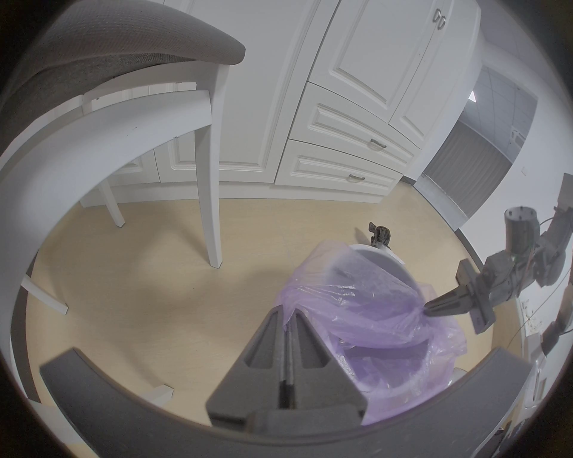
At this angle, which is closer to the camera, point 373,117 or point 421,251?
point 373,117

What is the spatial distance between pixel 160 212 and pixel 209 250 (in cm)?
29.6

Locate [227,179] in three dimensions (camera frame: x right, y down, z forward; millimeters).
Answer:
(-203, -172, 498)

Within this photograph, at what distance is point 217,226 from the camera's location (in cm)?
28.5

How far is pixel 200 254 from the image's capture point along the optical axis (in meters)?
0.40

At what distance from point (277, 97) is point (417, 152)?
84.1 centimetres

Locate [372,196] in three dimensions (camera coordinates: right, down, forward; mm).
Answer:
(537, -209, 874)

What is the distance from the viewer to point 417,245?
0.80 metres

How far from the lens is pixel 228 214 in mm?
525

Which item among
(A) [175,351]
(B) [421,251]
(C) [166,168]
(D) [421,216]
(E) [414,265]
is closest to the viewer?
(A) [175,351]

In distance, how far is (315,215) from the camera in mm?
666

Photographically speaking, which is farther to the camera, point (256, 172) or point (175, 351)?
point (256, 172)

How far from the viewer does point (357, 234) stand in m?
0.67

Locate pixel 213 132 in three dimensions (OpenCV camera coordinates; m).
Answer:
(-0.087, -0.115, 0.155)

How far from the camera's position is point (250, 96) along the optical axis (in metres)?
0.32

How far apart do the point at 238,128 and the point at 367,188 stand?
71.2cm

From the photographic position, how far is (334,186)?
69.2cm

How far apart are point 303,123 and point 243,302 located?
53.7cm

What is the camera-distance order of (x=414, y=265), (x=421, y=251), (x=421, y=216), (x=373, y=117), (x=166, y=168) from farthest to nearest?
(x=421, y=216)
(x=421, y=251)
(x=414, y=265)
(x=373, y=117)
(x=166, y=168)

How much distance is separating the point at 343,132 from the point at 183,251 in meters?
0.65

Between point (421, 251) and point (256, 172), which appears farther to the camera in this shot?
point (421, 251)

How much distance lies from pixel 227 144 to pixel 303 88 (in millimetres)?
271

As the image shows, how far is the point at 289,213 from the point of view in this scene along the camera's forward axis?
2.048 feet
